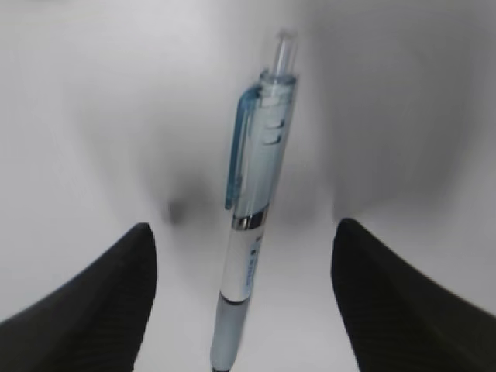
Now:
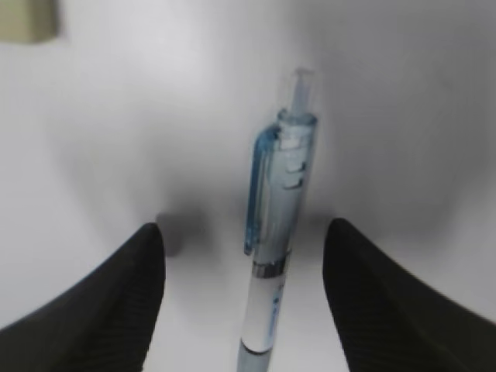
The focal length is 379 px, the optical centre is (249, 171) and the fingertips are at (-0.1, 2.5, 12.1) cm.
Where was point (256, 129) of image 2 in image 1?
[240, 88]
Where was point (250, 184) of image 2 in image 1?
[233, 141]
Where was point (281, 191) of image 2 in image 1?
[261, 147]
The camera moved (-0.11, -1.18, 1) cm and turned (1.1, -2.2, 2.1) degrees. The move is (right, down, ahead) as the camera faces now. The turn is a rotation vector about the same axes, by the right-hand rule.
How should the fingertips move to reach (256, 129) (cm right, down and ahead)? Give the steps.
In image 1: (240, 88)
Lens distortion: small
With the camera's turn undone = (240, 88) rotated by (-1.1, 2.2, -2.1) degrees = (252, 96)
Parallax in y = 96 − 129 = -33 px
Pixels from centre = 96 − 171 = -75 px
Depth = (focal length × move down − pixels from centre × move ahead) ÷ parallax = (379 × (-1.18) − (-75) × 1) ÷ (-33) = (-447.22 − (-75)) ÷ (-33) = -372.22 ÷ (-33) = 11.3 cm
Right of the camera = (x − centre x) × depth ÷ focal length = (256 − 249) × 11.3 ÷ 379 = 0.2 cm
Down from the camera = (y − centre y) × depth ÷ focal length = (129 − 171) × 11.3 ÷ 379 = -1.3 cm
From the fingertips = (right, down, depth) − fingertips = (0.2, -1.3, 11.3) − (-0.1, 2.5, 12.1) = (0.3, -3.8, -0.8) cm
Would closing now pinch that exact spot? no
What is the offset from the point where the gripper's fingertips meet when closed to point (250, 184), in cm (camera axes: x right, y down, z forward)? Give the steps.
In image 1: (233, 141)
Lens distortion: small
With the camera's turn undone = (233, 141) rotated by (-1.1, 2.2, -2.1) degrees = (247, 149)
Parallax in y = 149 − 184 = -35 px
Pixels from centre = 149 − 171 = -22 px
Depth = (focal length × move down − pixels from centre × move ahead) ÷ parallax = (379 × (-1.18) − (-22) × 1) ÷ (-35) = (-447.22 − (-22)) ÷ (-35) = -425.22 ÷ (-35) = 12.1 cm
Right of the camera = (x − centre x) × depth ÷ focal length = (250 − 249) × 12.1 ÷ 379 = 0.0 cm
Down from the camera = (y − centre y) × depth ÷ focal length = (184 − 171) × 12.1 ÷ 379 = 0.4 cm
From the fingertips = (right, down, depth) − fingertips = (0.0, 0.4, 12.1) − (-0.1, 2.5, 12.1) = (0.1, -2.1, 0.0) cm
Would closing now pinch that exact spot? no
